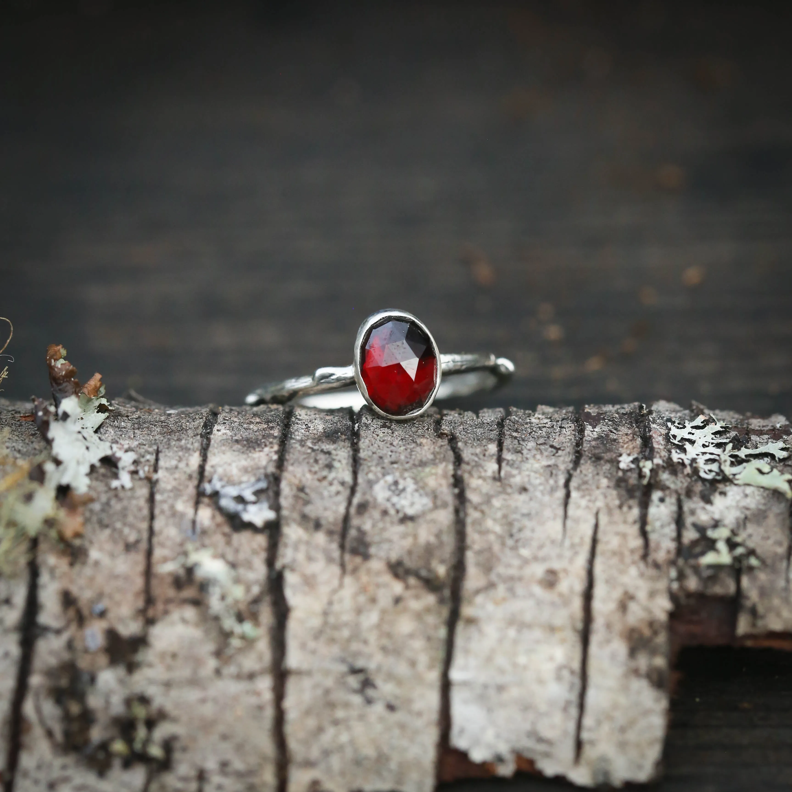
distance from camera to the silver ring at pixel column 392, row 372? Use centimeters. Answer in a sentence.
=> The silver ring at pixel column 392, row 372 appears at a camera distance of 9.5 centimeters.
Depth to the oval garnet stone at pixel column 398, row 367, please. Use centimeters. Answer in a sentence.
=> The oval garnet stone at pixel column 398, row 367 sits 9.5 centimeters from the camera.
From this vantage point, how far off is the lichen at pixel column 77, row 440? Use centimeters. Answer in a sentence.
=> The camera is separated from the lichen at pixel column 77, row 440 by 8.7 centimeters.
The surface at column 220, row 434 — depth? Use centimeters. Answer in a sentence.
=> In this image, the depth of the surface at column 220, row 434 is roughly 9.0 centimeters.
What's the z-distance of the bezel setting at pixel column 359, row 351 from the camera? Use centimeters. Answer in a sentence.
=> The bezel setting at pixel column 359, row 351 has a depth from the camera of 9.6 centimeters.
